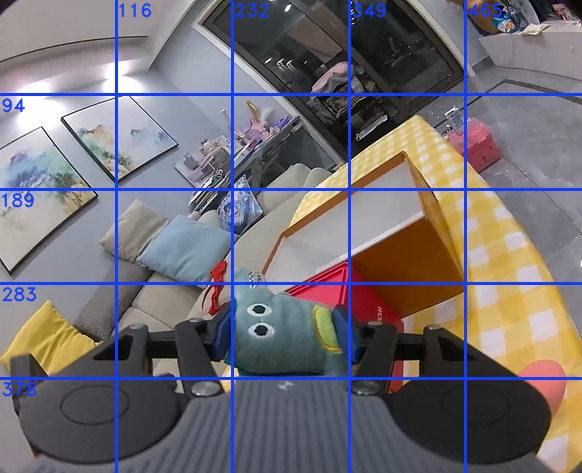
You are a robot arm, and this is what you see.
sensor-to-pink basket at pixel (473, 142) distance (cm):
89.1
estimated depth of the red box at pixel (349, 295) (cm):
24.4
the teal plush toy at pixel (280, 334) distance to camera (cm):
12.3
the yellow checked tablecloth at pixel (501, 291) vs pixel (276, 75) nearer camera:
yellow checked tablecloth at pixel (501, 291)
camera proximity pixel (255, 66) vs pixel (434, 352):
pixel (434, 352)
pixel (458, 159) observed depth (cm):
44.9
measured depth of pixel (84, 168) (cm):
139.9
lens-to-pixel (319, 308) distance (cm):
14.2
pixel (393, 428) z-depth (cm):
4.4
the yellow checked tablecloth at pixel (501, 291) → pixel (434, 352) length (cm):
23.0
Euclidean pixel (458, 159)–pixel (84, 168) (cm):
197.5
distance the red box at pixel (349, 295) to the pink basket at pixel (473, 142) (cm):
108.7
